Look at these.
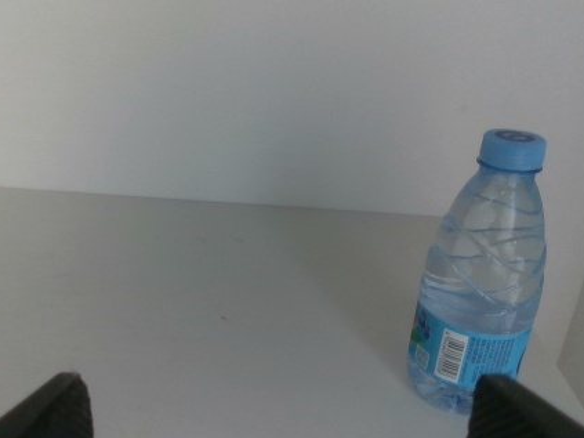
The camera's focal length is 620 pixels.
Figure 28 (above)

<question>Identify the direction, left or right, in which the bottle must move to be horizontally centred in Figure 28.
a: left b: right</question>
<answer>a: left</answer>
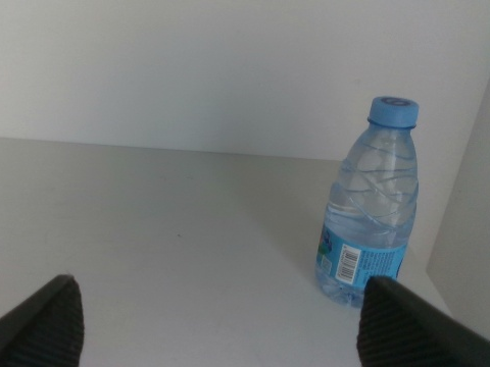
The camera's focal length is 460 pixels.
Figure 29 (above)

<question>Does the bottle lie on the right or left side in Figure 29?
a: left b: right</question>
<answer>b: right</answer>
